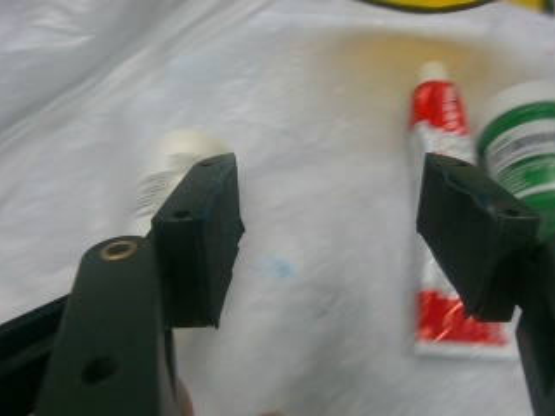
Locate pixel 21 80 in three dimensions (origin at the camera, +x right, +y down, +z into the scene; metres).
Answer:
(-0.128, -0.064, 0.201)

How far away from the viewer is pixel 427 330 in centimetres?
11.7

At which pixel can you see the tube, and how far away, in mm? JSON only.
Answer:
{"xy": [441, 111], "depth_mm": 157}

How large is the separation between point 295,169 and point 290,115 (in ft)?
0.11

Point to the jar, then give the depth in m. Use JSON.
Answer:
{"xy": [545, 160], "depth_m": 0.116}

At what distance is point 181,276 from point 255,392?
5.7 centimetres

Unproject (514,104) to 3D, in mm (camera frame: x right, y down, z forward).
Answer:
(89, -39, 134)

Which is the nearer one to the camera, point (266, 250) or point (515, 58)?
point (266, 250)

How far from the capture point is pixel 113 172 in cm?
16.6

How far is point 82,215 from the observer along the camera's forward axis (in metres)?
0.15

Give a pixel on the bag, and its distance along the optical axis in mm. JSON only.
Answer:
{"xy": [307, 260], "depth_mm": 139}

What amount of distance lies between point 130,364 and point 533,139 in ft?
0.45

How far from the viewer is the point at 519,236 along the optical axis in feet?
0.24

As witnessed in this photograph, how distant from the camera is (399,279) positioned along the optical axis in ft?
0.43

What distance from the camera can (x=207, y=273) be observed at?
0.08 m

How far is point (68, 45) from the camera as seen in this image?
8.49 inches

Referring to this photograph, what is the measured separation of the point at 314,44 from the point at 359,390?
0.18 m

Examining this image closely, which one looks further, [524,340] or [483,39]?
[483,39]

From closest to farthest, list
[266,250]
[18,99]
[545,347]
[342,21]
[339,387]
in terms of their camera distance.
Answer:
[545,347]
[339,387]
[266,250]
[18,99]
[342,21]

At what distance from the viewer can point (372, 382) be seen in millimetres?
116
